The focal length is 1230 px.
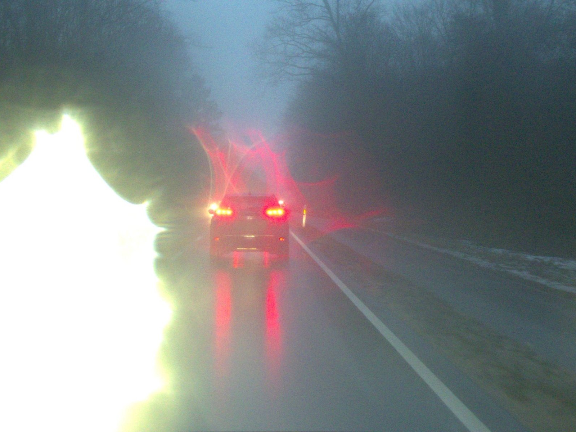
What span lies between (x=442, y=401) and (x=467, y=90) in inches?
2077

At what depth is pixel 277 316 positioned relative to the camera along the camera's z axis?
85.8ft

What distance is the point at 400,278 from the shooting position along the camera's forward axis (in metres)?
23.9

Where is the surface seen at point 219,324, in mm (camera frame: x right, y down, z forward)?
(-1436, 2266, 25963)

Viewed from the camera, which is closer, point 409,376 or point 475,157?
point 409,376

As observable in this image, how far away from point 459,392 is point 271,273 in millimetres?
16644

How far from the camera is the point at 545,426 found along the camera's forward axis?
8.54 m

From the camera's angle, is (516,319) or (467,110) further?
(467,110)

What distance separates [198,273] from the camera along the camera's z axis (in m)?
25.9

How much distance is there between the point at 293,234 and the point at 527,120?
70.3 feet

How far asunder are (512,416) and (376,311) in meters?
7.42

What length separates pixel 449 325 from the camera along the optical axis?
14.7 m

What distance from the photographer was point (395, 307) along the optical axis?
57.0 ft

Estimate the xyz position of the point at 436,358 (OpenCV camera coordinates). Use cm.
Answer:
(129, 123, 1078)

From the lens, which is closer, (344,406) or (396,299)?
(344,406)

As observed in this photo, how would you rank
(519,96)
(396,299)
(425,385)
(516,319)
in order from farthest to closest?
1. (519,96)
2. (396,299)
3. (425,385)
4. (516,319)

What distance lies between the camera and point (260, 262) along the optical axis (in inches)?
1023

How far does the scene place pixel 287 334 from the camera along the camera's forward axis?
25.9m

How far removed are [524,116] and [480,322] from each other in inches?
1208

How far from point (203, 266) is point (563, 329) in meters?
17.6

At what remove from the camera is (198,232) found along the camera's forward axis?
25968 mm

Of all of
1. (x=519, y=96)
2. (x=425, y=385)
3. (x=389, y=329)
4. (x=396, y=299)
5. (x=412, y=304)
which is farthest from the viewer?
(x=519, y=96)

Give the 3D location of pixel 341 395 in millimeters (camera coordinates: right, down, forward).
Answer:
(414, 1373, 9490)
